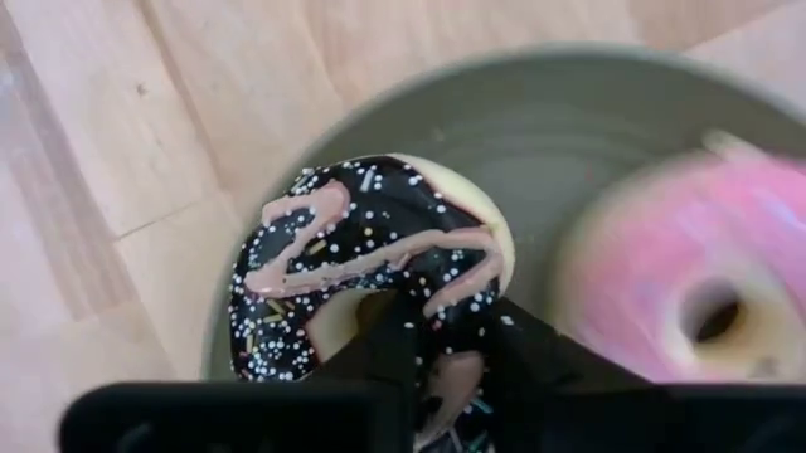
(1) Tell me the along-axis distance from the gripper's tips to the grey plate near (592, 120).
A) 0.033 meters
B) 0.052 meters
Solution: A) 0.033 meters
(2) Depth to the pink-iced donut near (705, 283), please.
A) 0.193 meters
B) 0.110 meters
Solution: B) 0.110 meters
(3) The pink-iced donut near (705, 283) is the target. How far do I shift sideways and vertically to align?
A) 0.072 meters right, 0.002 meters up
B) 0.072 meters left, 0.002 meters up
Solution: A) 0.072 meters right, 0.002 meters up
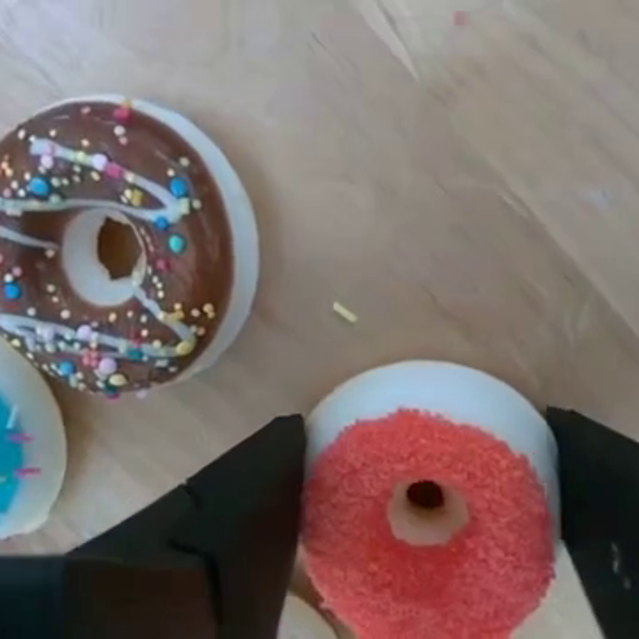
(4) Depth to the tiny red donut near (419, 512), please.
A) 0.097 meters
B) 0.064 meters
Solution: A) 0.097 meters
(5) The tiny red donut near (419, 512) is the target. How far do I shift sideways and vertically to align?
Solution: 0.001 meters left, 0.008 meters down
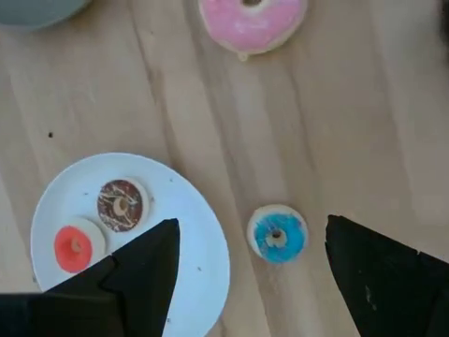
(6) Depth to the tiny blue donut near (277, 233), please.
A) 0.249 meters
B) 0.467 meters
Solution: A) 0.249 meters
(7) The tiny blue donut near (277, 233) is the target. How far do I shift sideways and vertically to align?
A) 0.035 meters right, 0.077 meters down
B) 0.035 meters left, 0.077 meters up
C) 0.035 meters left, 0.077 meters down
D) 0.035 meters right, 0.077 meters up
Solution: A) 0.035 meters right, 0.077 meters down
